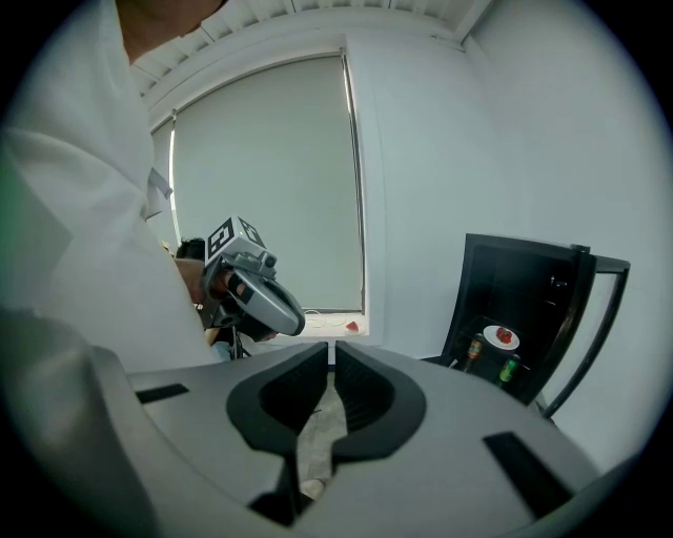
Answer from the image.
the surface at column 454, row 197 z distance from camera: 77 centimetres
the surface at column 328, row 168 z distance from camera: 96 centimetres
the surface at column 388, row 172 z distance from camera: 79 centimetres
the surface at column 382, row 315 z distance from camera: 99 centimetres
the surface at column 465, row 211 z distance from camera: 78 centimetres
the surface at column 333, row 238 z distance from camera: 107 centimetres
